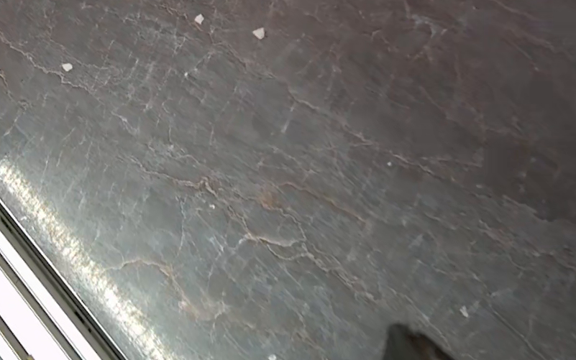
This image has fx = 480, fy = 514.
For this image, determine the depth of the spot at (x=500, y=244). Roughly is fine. Roughly 37 centimeters
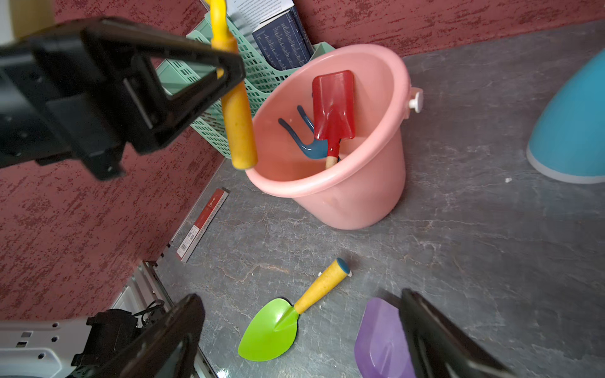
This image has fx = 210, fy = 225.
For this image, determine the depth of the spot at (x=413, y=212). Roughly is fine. Roughly 32 centimeters
